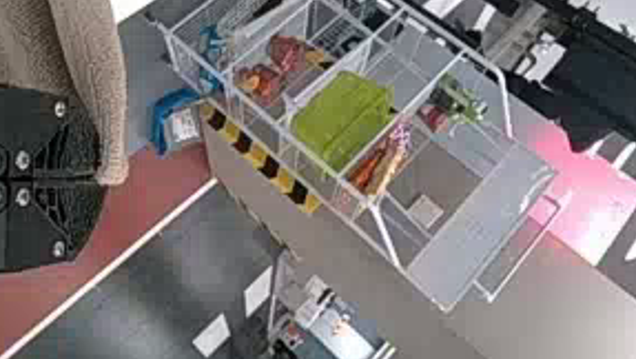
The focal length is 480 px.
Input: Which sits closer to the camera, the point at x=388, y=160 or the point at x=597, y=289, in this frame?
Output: The point at x=388, y=160 is nearer the lens.
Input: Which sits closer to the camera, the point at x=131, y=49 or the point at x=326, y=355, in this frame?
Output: The point at x=131, y=49 is nearer the lens.
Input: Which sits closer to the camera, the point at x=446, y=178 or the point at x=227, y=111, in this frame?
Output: The point at x=227, y=111 is nearer the lens.
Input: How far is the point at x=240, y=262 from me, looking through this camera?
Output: It's roughly 5.34 m from the lens.
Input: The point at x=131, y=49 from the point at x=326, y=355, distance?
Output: That's roughly 12.82 m.
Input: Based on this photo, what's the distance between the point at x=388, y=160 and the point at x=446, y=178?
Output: Best guess: 0.88 m.
